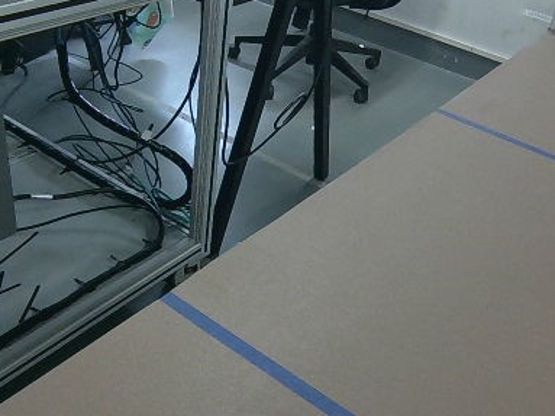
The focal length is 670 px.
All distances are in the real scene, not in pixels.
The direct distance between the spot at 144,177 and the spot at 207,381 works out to 1489 mm.
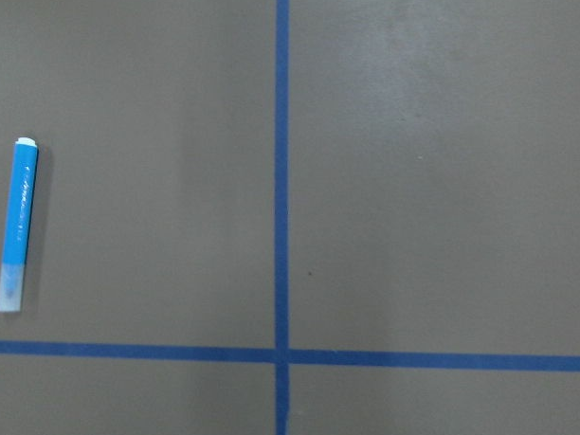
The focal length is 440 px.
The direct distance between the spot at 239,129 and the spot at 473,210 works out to 181 mm.
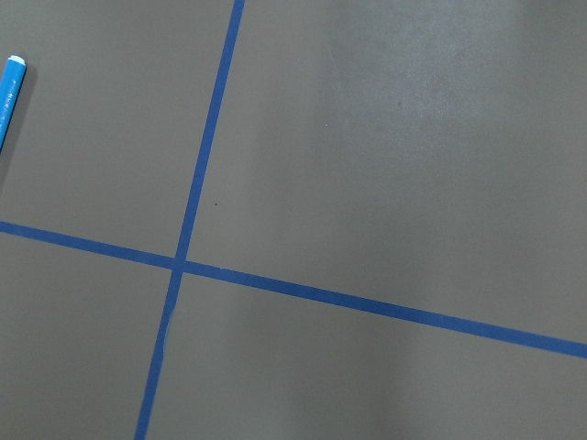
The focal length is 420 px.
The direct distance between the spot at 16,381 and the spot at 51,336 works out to 52 mm.
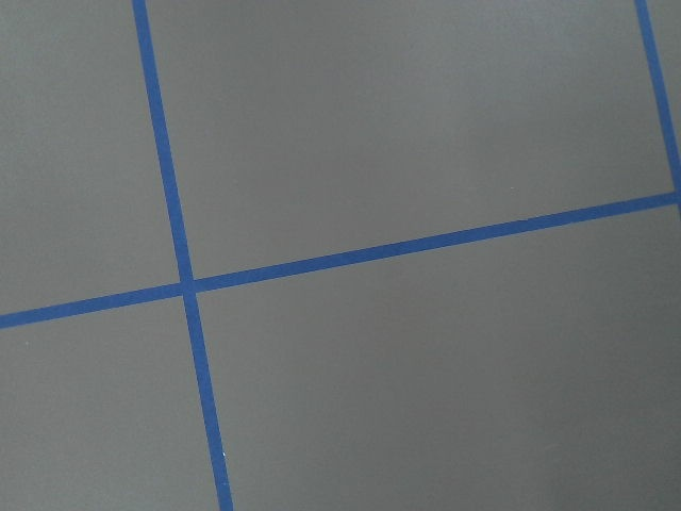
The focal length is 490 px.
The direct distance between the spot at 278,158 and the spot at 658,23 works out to 333 mm.
